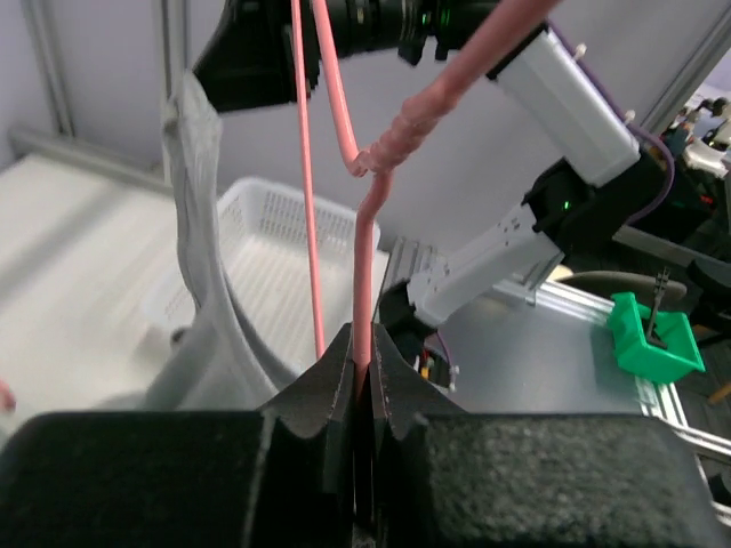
Measured from the camera, the surface at [680, 22] is 23 inches away.
From the surface at [680, 22] to the surface at [699, 240] it is 94 inches.
Weighing the surface at [565, 51] against the surface at [295, 25] for camera distance, the nearer is the surface at [295, 25].
The surface at [151, 283] is at a depth of 28 inches.
The surface at [291, 222] has a depth from the camera of 32 inches.
